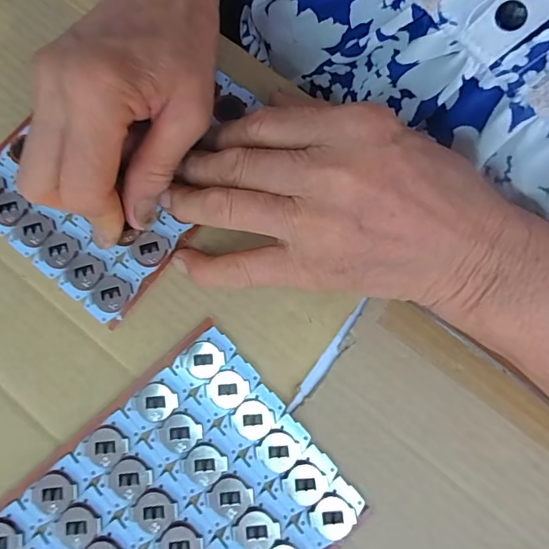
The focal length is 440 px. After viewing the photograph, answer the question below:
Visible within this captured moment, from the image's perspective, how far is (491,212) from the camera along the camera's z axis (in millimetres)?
197

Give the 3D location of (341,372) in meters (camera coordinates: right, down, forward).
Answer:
(0.031, 0.048, 0.236)

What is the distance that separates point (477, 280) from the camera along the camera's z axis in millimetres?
199

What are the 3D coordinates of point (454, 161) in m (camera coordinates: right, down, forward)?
(0.075, -0.049, 0.197)

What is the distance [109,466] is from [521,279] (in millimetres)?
197

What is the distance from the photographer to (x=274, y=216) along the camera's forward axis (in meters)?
0.185

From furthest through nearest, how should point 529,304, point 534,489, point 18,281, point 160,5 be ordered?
point 534,489, point 18,281, point 529,304, point 160,5

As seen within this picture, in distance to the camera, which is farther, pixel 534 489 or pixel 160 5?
pixel 534 489

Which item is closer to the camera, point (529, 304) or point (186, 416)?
point (529, 304)

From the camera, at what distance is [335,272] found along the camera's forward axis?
0.618 feet

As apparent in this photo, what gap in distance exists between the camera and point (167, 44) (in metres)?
0.170

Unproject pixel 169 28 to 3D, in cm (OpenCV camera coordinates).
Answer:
(-4.3, -10.2, 17.0)

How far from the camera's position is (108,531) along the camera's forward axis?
0.206 m

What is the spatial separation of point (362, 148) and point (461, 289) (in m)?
0.076

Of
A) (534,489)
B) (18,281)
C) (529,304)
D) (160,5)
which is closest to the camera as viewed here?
(160,5)

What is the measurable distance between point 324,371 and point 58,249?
149mm

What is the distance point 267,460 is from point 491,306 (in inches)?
4.73

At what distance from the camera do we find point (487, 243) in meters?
0.197

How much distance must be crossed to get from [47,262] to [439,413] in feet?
0.693

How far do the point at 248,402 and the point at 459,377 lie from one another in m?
0.107

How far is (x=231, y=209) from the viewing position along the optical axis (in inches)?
7.44

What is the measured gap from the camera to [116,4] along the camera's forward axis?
172mm

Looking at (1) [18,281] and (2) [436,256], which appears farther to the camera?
(1) [18,281]
